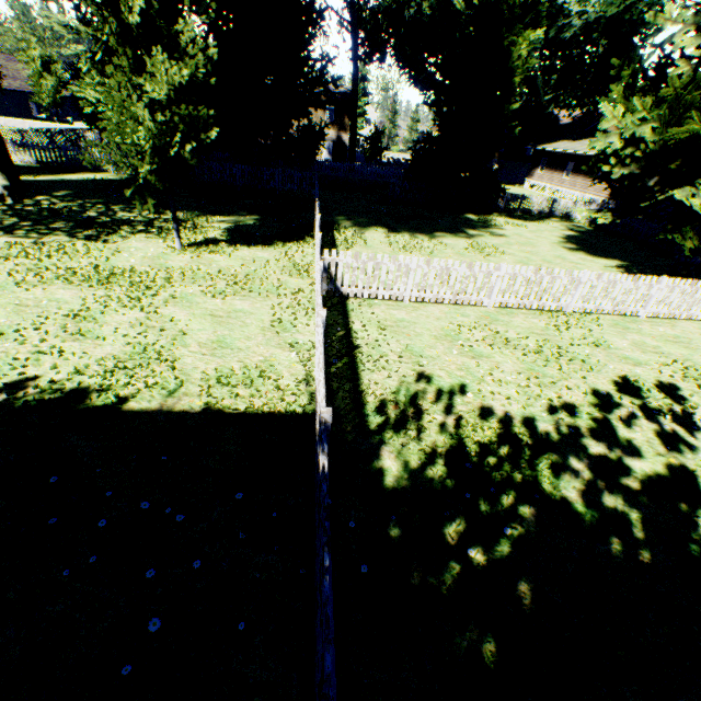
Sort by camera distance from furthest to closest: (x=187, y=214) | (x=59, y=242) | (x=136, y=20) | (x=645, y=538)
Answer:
(x=187, y=214) > (x=59, y=242) > (x=136, y=20) > (x=645, y=538)

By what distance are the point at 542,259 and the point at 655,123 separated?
18.1 ft

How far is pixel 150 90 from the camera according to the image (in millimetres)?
8625

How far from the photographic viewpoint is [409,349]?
7.71m

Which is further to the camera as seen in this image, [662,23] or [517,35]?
[517,35]

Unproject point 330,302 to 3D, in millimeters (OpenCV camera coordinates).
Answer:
(-539, -1267, 9320)

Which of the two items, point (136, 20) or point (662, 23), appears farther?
point (662, 23)

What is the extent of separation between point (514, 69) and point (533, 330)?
1914 cm

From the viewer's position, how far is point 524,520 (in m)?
4.45

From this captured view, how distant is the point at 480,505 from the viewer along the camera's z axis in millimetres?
4566

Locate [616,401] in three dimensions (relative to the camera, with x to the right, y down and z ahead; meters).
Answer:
(5.23, 1.00, 6.90)

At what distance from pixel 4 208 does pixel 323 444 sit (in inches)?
687

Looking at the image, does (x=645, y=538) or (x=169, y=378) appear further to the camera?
(x=169, y=378)

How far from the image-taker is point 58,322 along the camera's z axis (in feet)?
23.4

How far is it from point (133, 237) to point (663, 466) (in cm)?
1569

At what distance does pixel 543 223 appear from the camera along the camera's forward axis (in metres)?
23.5

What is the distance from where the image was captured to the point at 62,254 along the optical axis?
33.0 feet

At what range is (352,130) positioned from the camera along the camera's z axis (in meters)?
36.6

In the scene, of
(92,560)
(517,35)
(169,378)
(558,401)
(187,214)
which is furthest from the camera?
(517,35)

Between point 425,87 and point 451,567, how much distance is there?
45865 mm

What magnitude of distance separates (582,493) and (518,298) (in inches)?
253

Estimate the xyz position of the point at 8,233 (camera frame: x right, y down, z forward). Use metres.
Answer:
(-11.20, -3.82, 11.47)

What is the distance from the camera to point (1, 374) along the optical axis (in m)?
5.68
